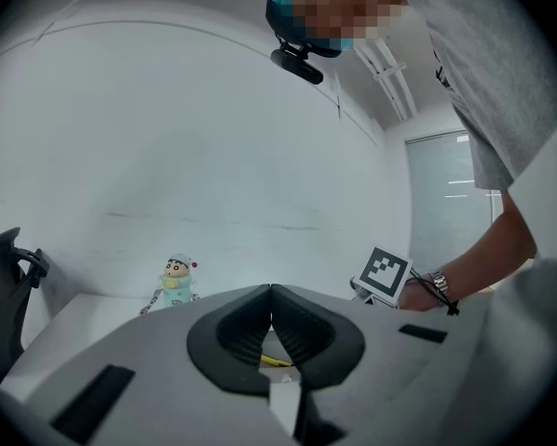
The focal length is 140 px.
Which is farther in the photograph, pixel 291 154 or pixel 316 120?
pixel 316 120

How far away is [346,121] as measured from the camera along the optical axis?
107.1 cm

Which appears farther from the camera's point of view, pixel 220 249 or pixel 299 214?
pixel 299 214

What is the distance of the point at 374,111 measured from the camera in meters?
1.55

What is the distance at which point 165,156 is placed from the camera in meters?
0.42

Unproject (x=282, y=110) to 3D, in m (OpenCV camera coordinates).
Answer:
(0.032, -0.649, 0.699)

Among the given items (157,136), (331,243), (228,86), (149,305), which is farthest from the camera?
(331,243)

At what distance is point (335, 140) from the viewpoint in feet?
3.21

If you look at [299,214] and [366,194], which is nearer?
[299,214]

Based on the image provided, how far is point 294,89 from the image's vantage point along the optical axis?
739mm

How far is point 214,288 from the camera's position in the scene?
552mm

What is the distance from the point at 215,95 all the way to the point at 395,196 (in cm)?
219.5

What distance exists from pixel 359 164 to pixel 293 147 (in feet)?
2.62

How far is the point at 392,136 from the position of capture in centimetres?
159.5

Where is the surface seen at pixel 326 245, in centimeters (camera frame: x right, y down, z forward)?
(32.5, 15.2, 94.6)

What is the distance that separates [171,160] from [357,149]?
4.710 ft

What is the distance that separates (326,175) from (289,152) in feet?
1.05

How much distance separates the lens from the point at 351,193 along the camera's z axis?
1.10m

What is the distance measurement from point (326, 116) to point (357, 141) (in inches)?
18.79

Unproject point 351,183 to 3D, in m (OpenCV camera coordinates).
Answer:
(0.608, -0.323, 1.104)

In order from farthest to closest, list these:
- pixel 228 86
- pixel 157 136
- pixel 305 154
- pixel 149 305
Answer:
pixel 305 154
pixel 228 86
pixel 157 136
pixel 149 305

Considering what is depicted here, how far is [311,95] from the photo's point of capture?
2.722ft

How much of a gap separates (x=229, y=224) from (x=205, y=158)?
0.951 ft
